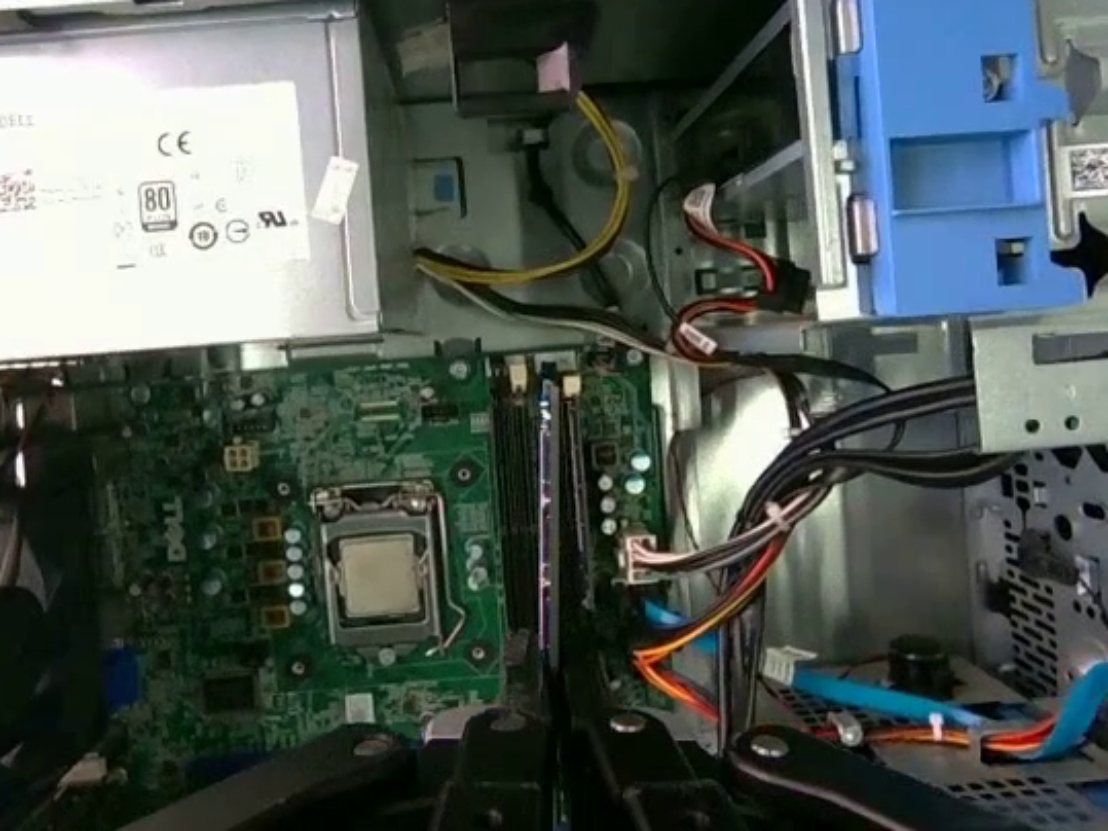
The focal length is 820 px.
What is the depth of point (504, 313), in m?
0.334
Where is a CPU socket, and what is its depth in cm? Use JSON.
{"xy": [383, 531], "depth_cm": 33.3}
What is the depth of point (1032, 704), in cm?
30.8
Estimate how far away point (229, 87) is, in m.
0.195
